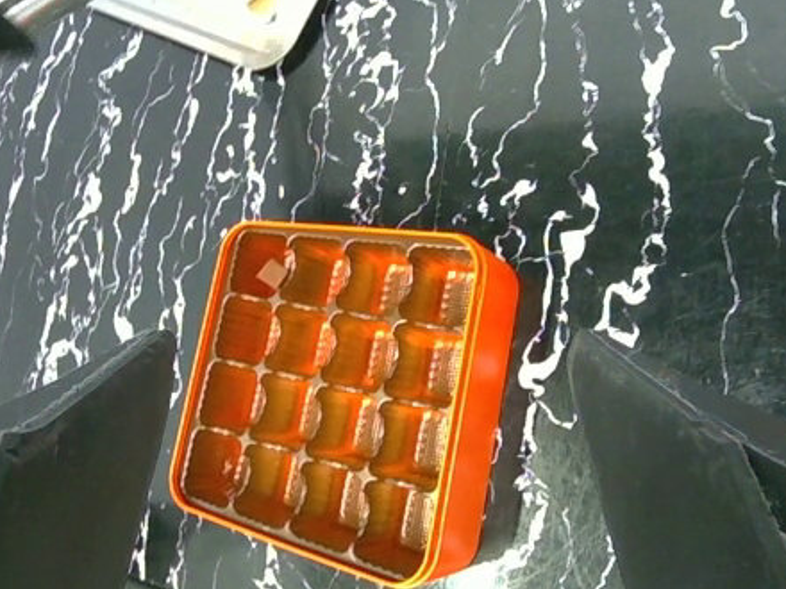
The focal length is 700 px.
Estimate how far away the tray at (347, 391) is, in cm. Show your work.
Actual size ≈ 18.2 cm
Edges: (314, 556), (379, 231)
Apparent size = √((379 − 314)² + (556 − 231)²) = 331 px
Distance = focal length × actual size / apparent size = 700 × 18.2 / 331 = 38.5 cm
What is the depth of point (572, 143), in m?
0.41
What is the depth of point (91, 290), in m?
0.60
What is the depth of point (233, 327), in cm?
45.2
